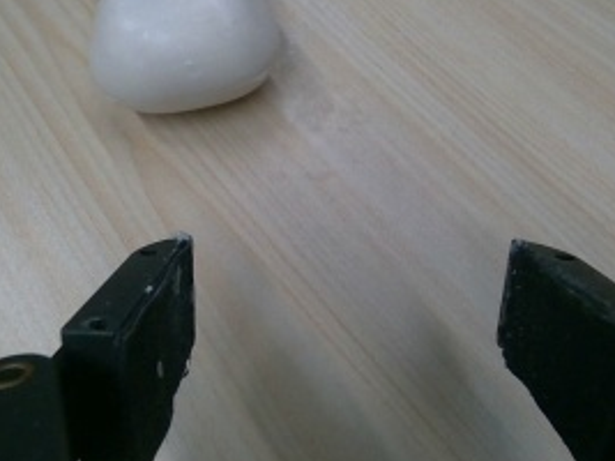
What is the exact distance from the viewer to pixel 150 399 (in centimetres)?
7.4

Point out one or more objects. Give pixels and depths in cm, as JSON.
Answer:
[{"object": "soap", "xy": [183, 26], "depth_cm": 12.5}]

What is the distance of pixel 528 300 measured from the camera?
8.9cm

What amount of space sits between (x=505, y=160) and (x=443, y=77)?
0.107 feet

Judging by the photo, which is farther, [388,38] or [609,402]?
[388,38]

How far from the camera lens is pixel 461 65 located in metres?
0.157

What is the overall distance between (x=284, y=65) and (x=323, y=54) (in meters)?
0.013

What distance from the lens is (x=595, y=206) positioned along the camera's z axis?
0.141 m

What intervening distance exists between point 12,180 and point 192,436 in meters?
0.091

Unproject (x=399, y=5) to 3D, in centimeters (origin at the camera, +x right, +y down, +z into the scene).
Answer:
(3.0, -7.4, 16.6)

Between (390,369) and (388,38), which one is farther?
(388,38)

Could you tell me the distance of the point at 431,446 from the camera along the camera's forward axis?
120 millimetres

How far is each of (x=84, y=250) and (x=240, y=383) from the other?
57 mm

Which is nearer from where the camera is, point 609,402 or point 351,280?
point 609,402

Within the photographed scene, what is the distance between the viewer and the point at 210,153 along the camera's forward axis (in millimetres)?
147

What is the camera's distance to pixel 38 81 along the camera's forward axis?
15.7 cm

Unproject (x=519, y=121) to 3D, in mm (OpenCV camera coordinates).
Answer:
(63, -33, 151)

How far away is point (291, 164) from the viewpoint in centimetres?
14.6
